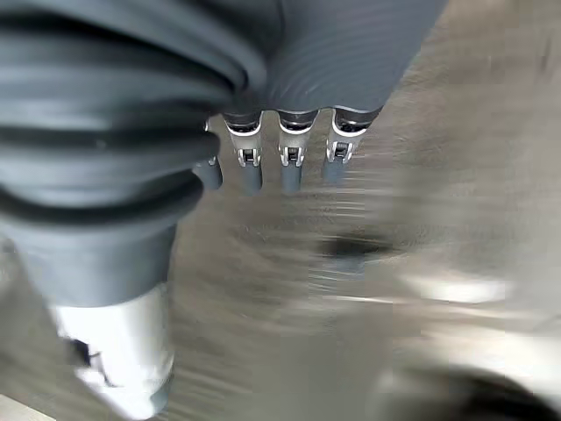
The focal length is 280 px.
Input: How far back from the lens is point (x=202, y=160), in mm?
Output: About 72 millimeters.
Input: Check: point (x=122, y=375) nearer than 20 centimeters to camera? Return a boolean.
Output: true
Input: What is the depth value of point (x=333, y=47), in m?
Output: Somewhere near 0.076 meters.
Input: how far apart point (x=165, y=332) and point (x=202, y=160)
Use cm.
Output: Close to 5.3 centimeters.
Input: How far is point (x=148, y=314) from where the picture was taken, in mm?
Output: Its depth is about 74 millimeters.
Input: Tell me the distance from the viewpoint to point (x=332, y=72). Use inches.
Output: I'd say 3.3 inches.
